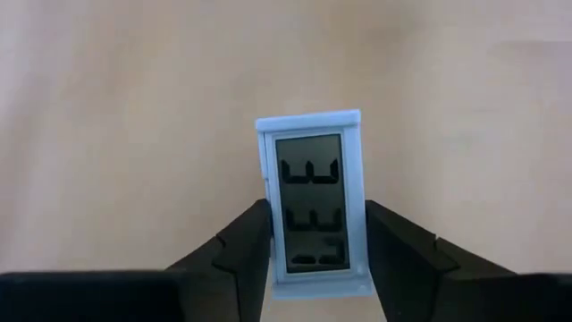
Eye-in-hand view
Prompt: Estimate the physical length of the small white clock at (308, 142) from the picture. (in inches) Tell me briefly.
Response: Estimated 2.4 in.

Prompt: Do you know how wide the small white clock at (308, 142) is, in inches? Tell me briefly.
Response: Close to 1.2 in.

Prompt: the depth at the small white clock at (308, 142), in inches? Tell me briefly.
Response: Depth: 3.8 in.

